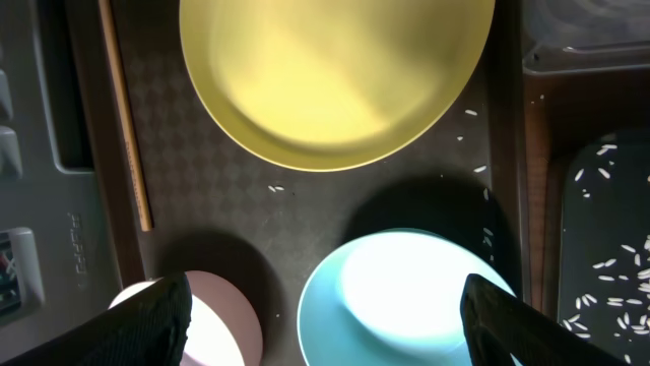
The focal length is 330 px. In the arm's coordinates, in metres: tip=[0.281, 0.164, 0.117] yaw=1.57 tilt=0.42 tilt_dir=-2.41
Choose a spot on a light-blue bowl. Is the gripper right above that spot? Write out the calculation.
Light-blue bowl: pixel (380, 304)
Spot straight below the gripper: (377, 213)
Error right in the picture ≈ 0.003 m
Error up in the picture ≈ -0.062 m
Picture right, in the arm's axes = (cos(yaw), sin(yaw)) = (cos(1.57), sin(1.57)) = (0.001, 1.000)
Picture up, in the arm's axes = (-sin(yaw), cos(yaw)) = (-1.000, 0.001)
Move = error right * picture right + error up * picture up = 0.003 * (0.001, 1.000) + (-0.062) * (-1.000, 0.001) = (0.062, 0.003) m
Goal = tip + move = (0.281, 0.164) + (0.062, 0.003) = (0.343, 0.167) m
Length of the move = sqrt(0.062^2 + 0.003^2) = 0.062 m
Lined up (within 0.02 m)? 0.062 >= 0.02, so no
